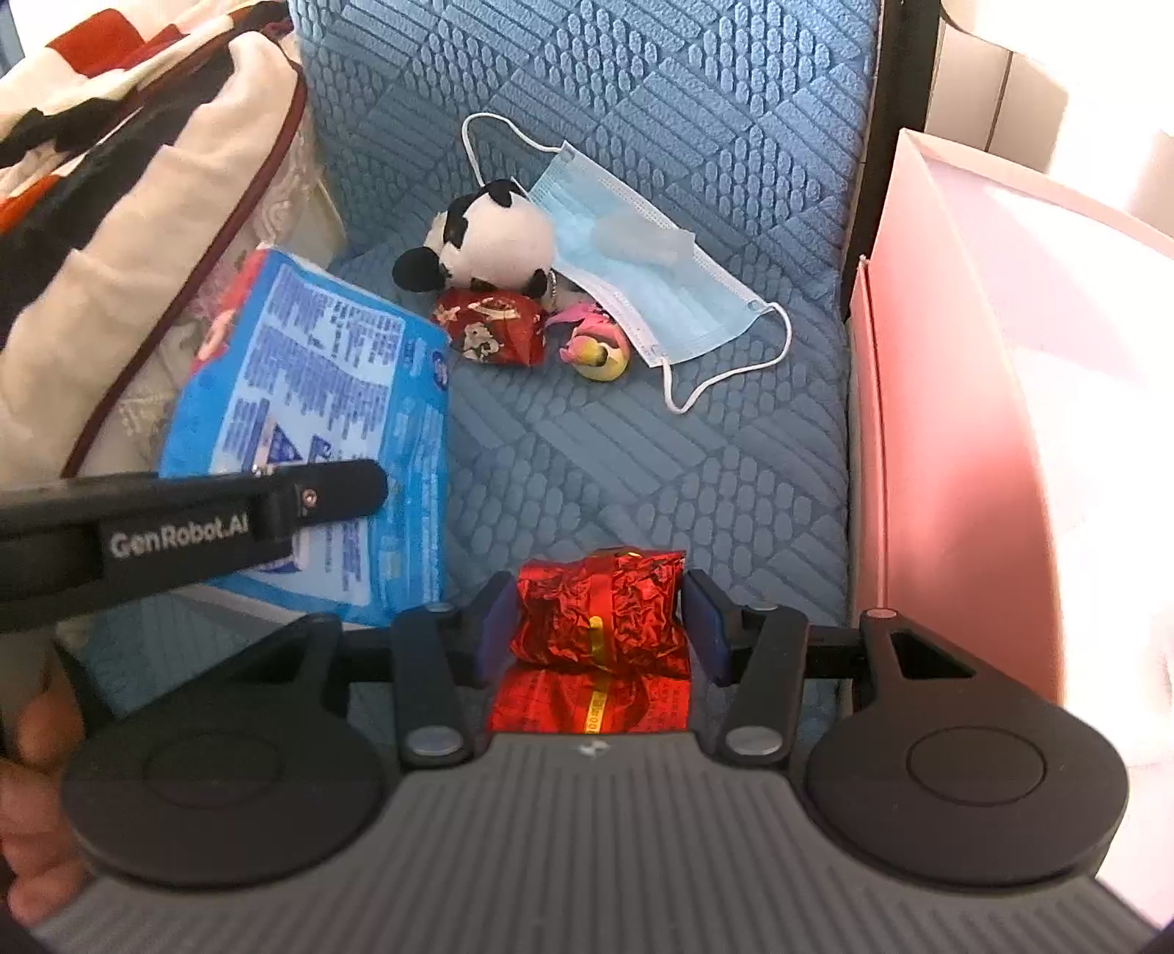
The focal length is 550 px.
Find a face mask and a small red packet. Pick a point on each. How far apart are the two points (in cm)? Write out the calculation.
Face mask: at (679, 306), depth: about 29.9 cm
Small red packet: at (491, 326), depth: about 27.8 cm
Offset across the image: about 10.3 cm
Depth offset = 29.9 - 27.8 = 2.1 cm
Straight-line distance = sqrt(offset across the image^2 + depth offset^2) = sqrt(10.3^2 + 2.1^2) = 10.5 cm
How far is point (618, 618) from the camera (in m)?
0.13
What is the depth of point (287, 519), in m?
0.13
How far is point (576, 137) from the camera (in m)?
0.30
